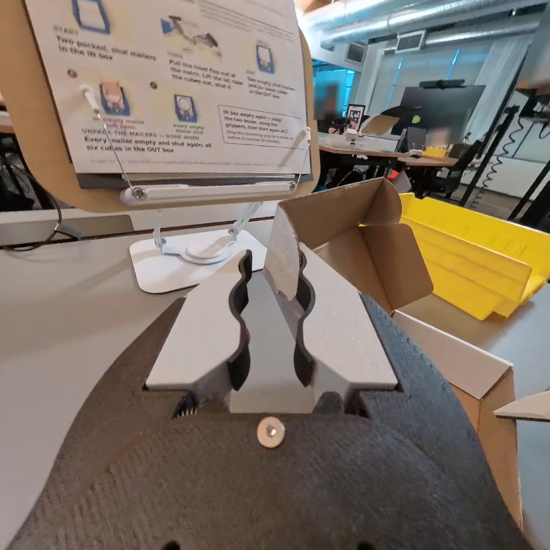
nearer item, point column 297, row 181 vs point column 31, row 11:
Point column 31, row 11
nearer item, point column 139, row 143 vs point column 326, row 171:
Point column 139, row 143
nearer item, point column 501, row 329 vs point column 136, row 162:
Point column 136, row 162
point column 478, row 388 depth:
9.0in
straight-line distance point column 297, row 181 to point column 31, row 11:
11.2in
point column 139, row 143 to point column 501, row 329 straight line:
20.4in
Distance (point column 478, row 388, point column 326, row 171):
116.7in
